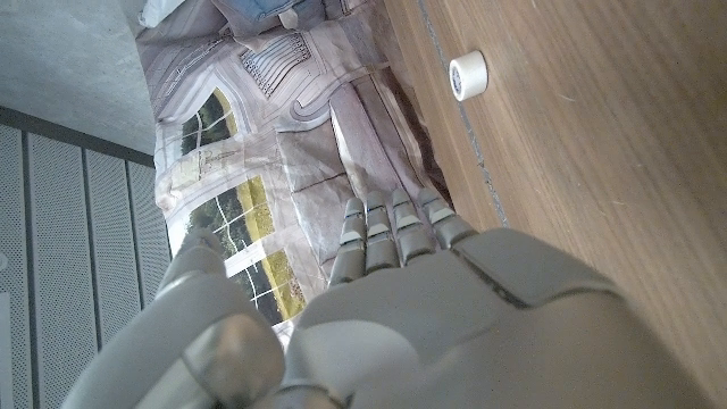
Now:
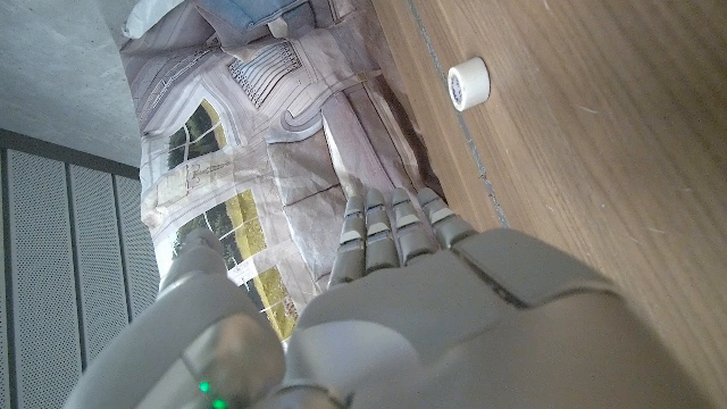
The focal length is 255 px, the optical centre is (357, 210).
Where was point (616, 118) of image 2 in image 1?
[588, 105]
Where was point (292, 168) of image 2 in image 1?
[300, 156]
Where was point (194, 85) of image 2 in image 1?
[207, 74]
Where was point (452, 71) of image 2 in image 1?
[453, 63]
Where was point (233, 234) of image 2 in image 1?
[243, 218]
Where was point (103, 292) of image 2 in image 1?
[117, 273]
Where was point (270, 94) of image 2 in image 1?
[281, 84]
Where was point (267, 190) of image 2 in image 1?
[276, 177]
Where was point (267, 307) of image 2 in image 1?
[274, 287]
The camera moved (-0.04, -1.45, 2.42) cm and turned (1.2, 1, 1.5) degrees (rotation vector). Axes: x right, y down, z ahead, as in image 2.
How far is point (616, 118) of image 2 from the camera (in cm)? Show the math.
Same point in image 1: (588, 105)
Lens distortion: small, but non-square pixels can throw off triangulation
Estimated depth ≈ 13.3 cm
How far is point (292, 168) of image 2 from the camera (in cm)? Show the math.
Same point in image 1: (300, 156)
Lens distortion: small
Corrected for the turn = (300, 156) rotated by (-1.2, -1, -1.5) degrees = (294, 163)
Disparity in y = 163 - 168 = -5 px, too small to triangulate
Estimated depth ≈ 64.0 cm
